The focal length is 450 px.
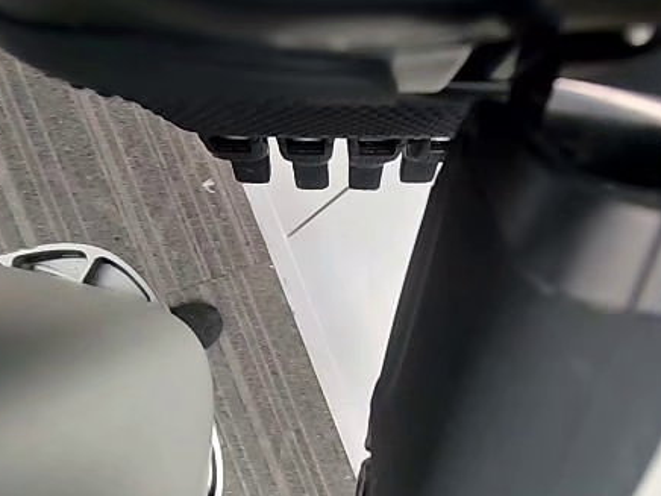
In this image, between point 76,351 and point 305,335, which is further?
point 305,335

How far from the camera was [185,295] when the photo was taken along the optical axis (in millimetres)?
601

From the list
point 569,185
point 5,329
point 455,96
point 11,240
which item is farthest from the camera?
point 11,240

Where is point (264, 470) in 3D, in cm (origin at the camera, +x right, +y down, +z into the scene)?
(-8.5, 29.3, 58.3)

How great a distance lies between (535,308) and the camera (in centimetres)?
4.1

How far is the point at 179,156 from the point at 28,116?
183 mm

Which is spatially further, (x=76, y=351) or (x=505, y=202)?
(x=76, y=351)

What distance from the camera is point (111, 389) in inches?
4.79

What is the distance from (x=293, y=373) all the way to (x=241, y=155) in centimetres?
54.8

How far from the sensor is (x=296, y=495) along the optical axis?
59.0cm

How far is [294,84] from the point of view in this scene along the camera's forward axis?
5.4 centimetres

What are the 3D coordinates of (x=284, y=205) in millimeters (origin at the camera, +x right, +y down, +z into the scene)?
(-52, -49, 524)

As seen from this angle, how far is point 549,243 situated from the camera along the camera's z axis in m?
0.04

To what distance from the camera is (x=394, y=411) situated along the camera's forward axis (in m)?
0.06

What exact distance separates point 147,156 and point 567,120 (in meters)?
0.65

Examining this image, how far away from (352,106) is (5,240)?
0.61 meters

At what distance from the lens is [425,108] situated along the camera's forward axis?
0.212 feet

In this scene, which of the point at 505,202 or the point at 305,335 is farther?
the point at 305,335

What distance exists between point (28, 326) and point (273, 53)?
0.11 metres

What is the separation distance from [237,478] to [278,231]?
32.1 centimetres

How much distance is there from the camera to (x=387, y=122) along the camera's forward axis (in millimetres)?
71

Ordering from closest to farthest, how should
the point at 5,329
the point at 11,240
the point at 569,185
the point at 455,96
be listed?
the point at 569,185, the point at 455,96, the point at 5,329, the point at 11,240

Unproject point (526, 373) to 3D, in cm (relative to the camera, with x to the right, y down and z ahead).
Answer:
(1.9, 1.2, 4.3)
